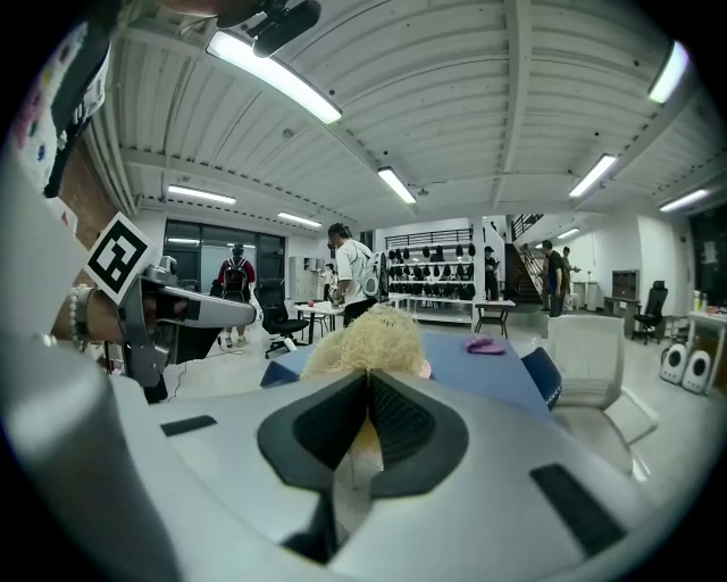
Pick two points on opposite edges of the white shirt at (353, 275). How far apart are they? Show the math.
Physical span: about 55.4 cm
Edge pixels: (353, 240), (353, 302)
Apparent span = 302 - 240 = 62 px
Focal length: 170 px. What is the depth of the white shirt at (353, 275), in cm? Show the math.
Depth = focal length * physical span / apparent span = 170 * 55.4 / 62 = 151.9 cm
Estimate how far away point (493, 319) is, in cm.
250.4
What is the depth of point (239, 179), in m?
2.124
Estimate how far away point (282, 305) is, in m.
2.373
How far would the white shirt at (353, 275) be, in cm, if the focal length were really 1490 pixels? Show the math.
Depth = focal length * physical span / apparent span = 1490 * 55.4 / 62 = 1331.4 cm
